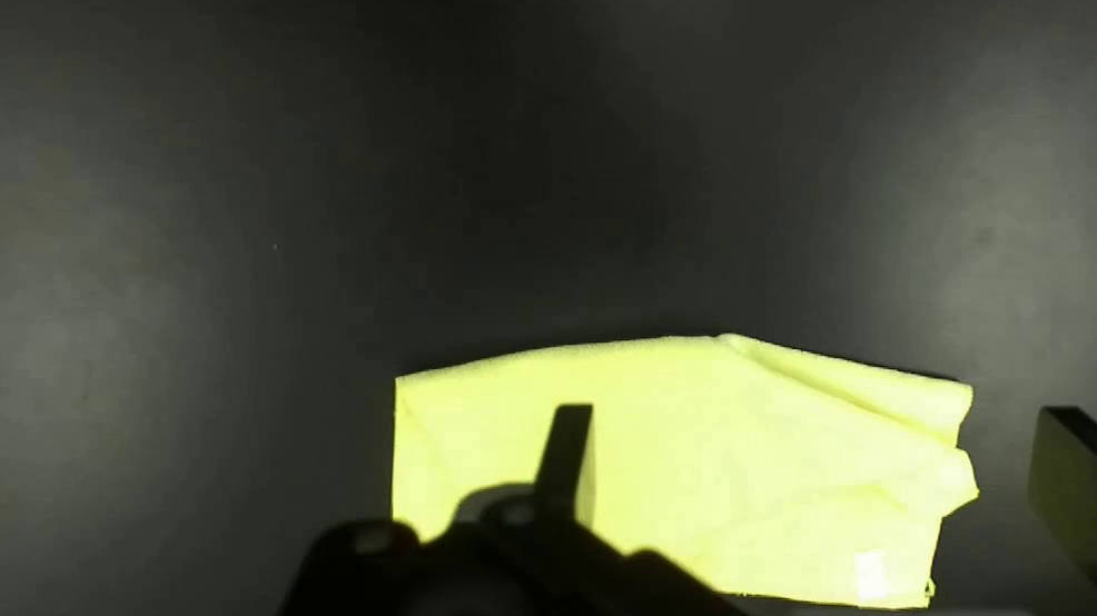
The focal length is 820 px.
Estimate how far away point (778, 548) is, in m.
0.554
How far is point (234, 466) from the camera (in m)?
0.511
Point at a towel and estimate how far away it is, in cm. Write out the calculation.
Location: (784, 473)
Opposite edges: (396, 404), (963, 504)
Size in the image = sqrt((963 - 396)^2 + (504 - 404)^2) = 576 px
True size ≈ 37.8 cm
Depth = focal length * true size / size in the image = 820 * 37.8 / 576 = 53.8 cm
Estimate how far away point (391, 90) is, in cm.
46.5
